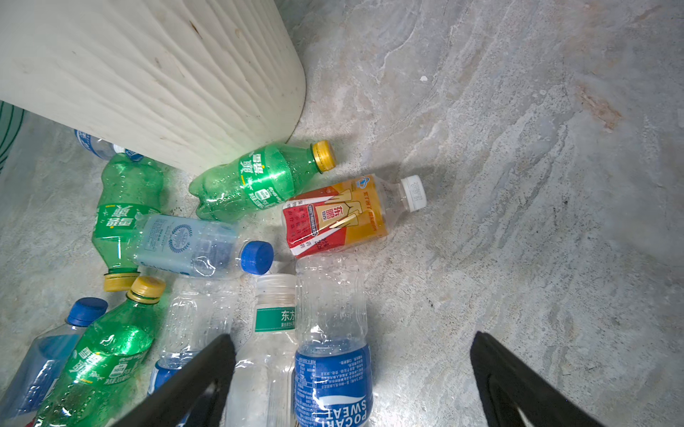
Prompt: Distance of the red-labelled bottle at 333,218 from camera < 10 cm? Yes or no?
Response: No

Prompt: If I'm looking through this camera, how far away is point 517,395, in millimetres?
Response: 69 mm

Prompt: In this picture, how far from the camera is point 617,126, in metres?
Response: 0.224 m

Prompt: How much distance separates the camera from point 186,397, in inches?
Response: 2.7 in

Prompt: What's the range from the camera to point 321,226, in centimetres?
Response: 21.2 cm

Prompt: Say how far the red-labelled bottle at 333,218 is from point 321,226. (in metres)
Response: 0.013 m

